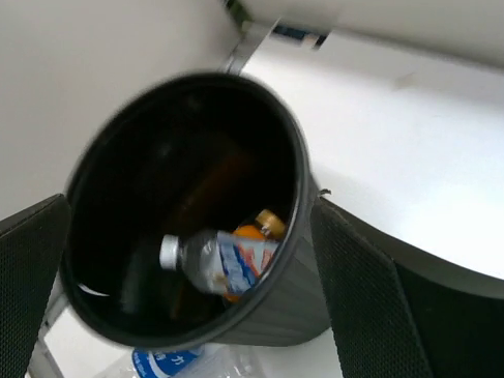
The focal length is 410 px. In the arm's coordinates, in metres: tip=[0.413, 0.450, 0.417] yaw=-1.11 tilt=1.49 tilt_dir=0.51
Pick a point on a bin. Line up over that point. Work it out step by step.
Bin: at (206, 150)
Where the gripper would land: (384, 353)
Gap right in the picture ≈ -0.110 m
Gap up in the picture ≈ 0.184 m
Picture right, in the arm's axes = (cos(yaw), sin(yaw)) = (cos(-1.11), sin(-1.11)) = (0.445, -0.896)
Picture up, in the arm's axes = (-sin(yaw), cos(yaw)) = (0.896, 0.445)
Move = gap right × picture right + gap up × picture up = -0.110 × (0.445, -0.896) + 0.184 × (0.896, 0.445) = (0.116, 0.180) m
Target = tip + move = (0.413, 0.450) + (0.116, 0.180) = (0.529, 0.630) m
Distance to move = √(0.116² + 0.180²) = 0.214 m
Lined up before the move (within 0.02 m)? 0.214 ≥ 0.02, so no
